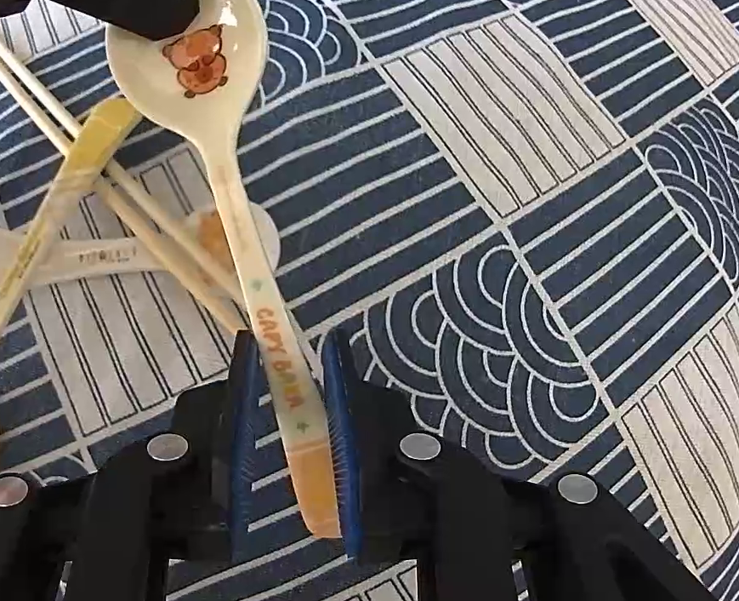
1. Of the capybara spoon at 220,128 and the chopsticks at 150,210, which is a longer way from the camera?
the chopsticks
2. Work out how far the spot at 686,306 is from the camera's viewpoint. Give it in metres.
0.169 metres
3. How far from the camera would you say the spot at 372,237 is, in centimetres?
16.0 centimetres
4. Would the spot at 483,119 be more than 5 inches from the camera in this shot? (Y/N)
Y
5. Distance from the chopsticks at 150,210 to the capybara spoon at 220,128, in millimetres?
40 millimetres
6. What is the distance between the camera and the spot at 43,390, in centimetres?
13.6 centimetres
